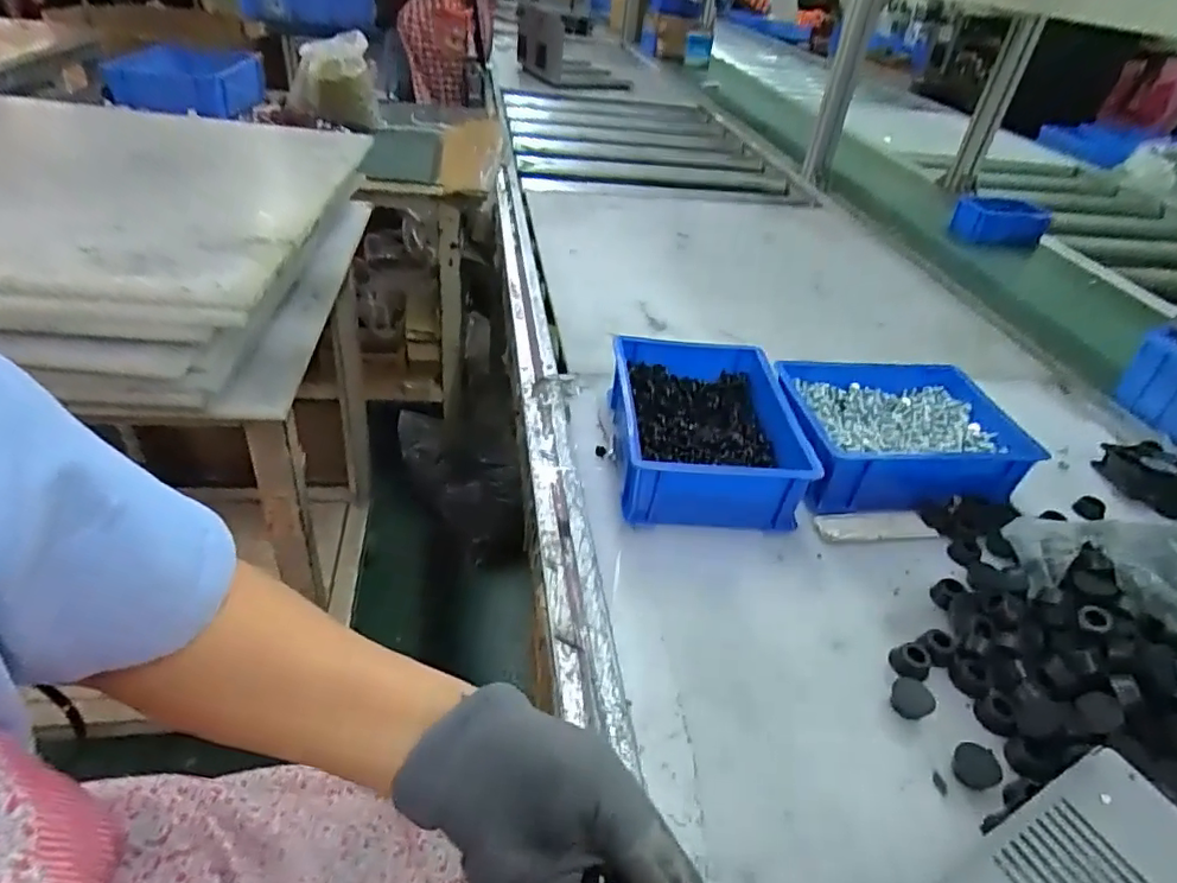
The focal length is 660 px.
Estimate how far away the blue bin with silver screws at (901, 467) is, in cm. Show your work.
Edges: (815, 453), (1048, 453)
Actual span ≈ 21.3 cm
Apparent span = 1048 − 815 = 233 px
Distance from the camera = focal length × actual span / apparent span = 660 × 21.3 / 233 = 60.3 cm
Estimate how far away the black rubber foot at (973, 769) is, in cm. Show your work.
Edges: (951, 766), (1001, 766)
Actual span ≈ 2.9 cm
Apparent span = 1001 − 951 = 50 px
Distance from the camera = focal length × actual span / apparent span = 660 × 2.9 / 50 = 38.3 cm
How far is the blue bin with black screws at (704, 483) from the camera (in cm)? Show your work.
Edges: (618, 463), (821, 463)
Actual span ≈ 17.9 cm
Apparent span = 821 − 618 = 203 px
Distance from the camera = focal length × actual span / apparent span = 660 × 17.9 / 203 = 58.2 cm
